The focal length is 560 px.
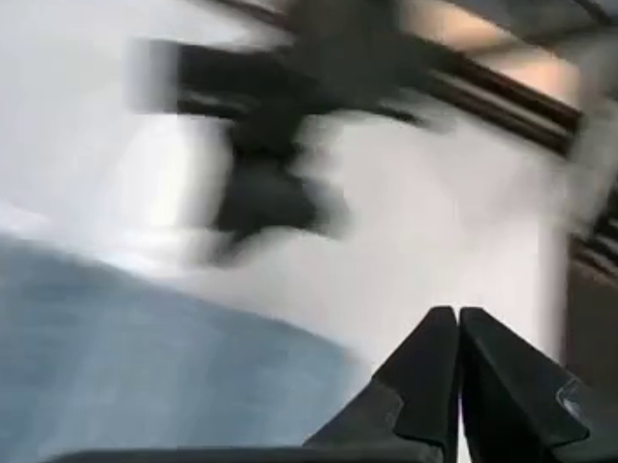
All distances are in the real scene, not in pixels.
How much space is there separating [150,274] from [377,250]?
0.662 feet

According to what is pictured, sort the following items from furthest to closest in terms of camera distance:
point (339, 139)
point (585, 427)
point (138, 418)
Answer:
point (339, 139), point (138, 418), point (585, 427)

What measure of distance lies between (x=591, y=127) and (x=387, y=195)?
0.874 feet

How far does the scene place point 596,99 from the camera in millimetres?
597

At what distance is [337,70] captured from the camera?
1.000ft

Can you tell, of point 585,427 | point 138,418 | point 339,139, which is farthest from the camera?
point 339,139

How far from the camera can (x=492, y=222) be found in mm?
591

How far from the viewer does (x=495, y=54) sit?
61.8 centimetres

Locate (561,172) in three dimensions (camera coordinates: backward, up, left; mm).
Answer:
(-654, 73, -311)

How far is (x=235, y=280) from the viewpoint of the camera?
492 mm

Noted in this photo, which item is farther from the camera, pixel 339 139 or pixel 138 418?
pixel 339 139

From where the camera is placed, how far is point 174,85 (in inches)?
13.46

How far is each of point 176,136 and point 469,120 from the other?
1.107 ft

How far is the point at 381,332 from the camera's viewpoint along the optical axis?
1.635 ft

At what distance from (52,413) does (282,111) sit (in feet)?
0.86

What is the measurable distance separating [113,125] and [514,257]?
0.41m

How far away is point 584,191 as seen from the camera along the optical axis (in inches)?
23.59

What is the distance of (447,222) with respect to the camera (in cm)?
57.7

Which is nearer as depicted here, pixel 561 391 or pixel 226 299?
pixel 561 391

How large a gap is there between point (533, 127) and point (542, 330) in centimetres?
26.6

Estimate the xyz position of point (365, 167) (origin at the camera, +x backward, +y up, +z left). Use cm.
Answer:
(-58.6, 6.7, -6.0)

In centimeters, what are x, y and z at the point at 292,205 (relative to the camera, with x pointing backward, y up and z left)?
(-33.3, 1.5, 0.8)
